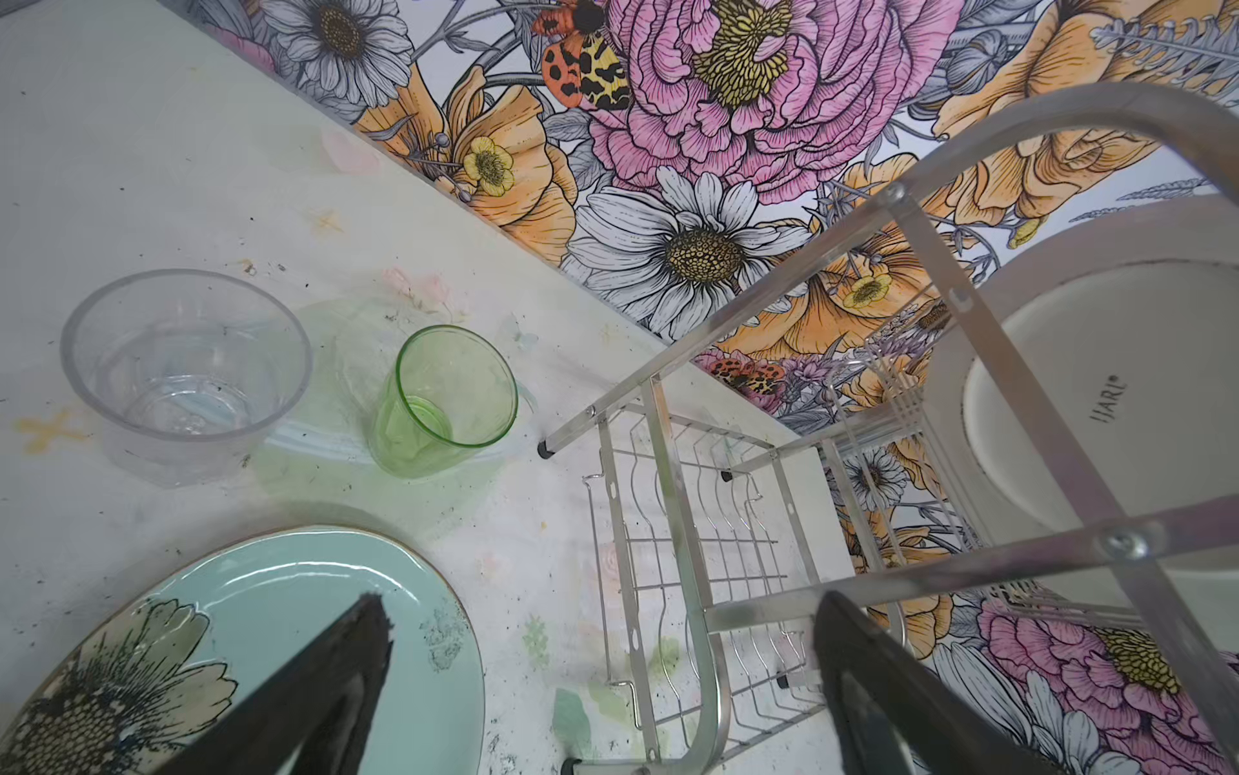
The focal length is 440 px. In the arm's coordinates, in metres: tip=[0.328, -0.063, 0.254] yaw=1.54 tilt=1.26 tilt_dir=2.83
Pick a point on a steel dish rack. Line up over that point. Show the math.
Steel dish rack: pixel (694, 574)
Where the gripper would land: (310, 708)
Error right in the picture ≈ 0.150 m
Error up in the picture ≈ 0.058 m
Picture right, in the arm's axes = (cos(yaw), sin(yaw)) = (cos(1.54), sin(1.54)) = (0.031, 1.000)
Picture up, in the arm's axes = (-sin(yaw), cos(yaw)) = (-1.000, 0.031)
Move = error right · picture right + error up · picture up = 0.150 · (0.031, 1.000) + 0.058 · (-1.000, 0.031) = (-0.053, 0.152) m
Target = tip + move = (0.328, -0.063) + (-0.053, 0.152) = (0.275, 0.089) m
Length of the move = √((-0.053)² + 0.152²) = 0.161 m
Lined up before the move (within 0.02 m)? 0.161 ≥ 0.02, so no
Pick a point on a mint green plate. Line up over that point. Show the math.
Mint green plate: pixel (178, 657)
Where the gripper would land: (310, 708)
Error right in the picture ≈ -0.065 m
Error up in the picture ≈ 0.015 m
Picture right, in the arm's axes = (cos(yaw), sin(yaw)) = (cos(1.54), sin(1.54)) = (0.031, 1.000)
Picture up, in the arm's axes = (-sin(yaw), cos(yaw)) = (-1.000, 0.031)
Move = error right · picture right + error up · picture up = -0.065 · (0.031, 1.000) + 0.015 · (-1.000, 0.031) = (-0.017, -0.065) m
Target = tip + move = (0.328, -0.063) + (-0.017, -0.065) = (0.311, -0.128) m
Length of the move = √((-0.017)² + (-0.065)²) = 0.067 m
Lined up before the move (within 0.02 m)? 0.067 ≥ 0.02, so no
